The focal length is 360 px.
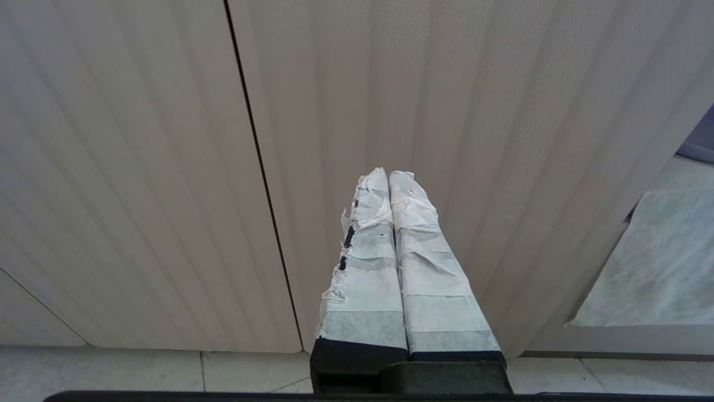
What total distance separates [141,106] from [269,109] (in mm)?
117

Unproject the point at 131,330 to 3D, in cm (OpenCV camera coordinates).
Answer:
(-40.6, 22.6, 64.8)

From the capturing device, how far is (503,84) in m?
0.306

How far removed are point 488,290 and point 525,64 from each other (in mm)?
335

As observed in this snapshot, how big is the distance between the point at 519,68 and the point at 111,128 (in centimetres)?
37.4

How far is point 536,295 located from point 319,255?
0.324 meters

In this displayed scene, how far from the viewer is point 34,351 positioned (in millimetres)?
716

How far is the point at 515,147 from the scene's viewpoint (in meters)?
0.350

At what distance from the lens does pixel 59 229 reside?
0.456 meters

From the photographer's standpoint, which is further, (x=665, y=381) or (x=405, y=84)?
(x=665, y=381)

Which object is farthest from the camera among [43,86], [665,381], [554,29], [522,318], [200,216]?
[665,381]

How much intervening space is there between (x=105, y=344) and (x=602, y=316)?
2.950ft

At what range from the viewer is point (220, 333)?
63.7cm

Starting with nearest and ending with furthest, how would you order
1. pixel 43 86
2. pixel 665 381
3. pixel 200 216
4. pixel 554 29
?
pixel 554 29 → pixel 43 86 → pixel 200 216 → pixel 665 381

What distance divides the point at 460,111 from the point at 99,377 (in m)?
0.810

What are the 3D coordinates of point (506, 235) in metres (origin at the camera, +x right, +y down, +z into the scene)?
(0.180, 0.037, 0.439)

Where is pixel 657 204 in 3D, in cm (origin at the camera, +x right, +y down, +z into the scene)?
(35.5, -0.1, 42.6)

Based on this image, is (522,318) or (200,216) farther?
(522,318)

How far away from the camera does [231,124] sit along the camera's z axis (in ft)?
1.114

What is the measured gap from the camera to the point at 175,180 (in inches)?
15.39

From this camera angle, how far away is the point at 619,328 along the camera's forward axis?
62.6 centimetres

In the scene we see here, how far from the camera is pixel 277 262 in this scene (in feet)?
1.599

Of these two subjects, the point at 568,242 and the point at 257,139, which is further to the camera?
the point at 568,242
